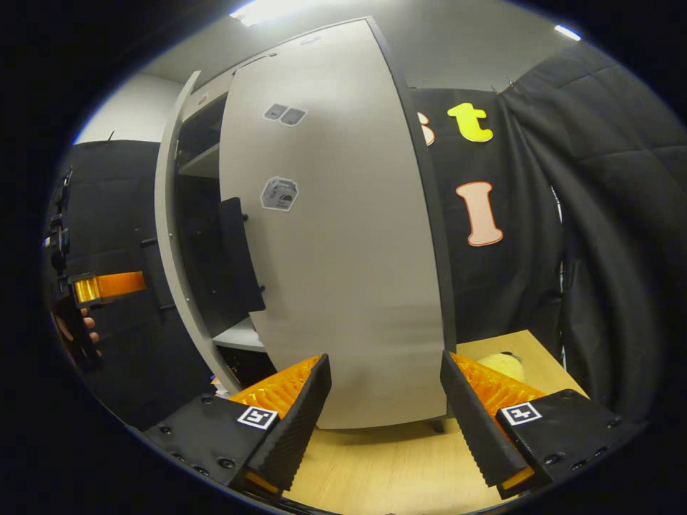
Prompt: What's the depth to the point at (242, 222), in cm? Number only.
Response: 23.2

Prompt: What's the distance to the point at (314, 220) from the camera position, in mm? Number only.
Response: 255

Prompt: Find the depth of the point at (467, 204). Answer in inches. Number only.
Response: 34.0

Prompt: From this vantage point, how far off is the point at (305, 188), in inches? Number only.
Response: 9.9

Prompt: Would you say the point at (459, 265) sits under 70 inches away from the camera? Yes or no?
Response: yes

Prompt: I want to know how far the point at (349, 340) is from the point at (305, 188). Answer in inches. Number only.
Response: 8.6

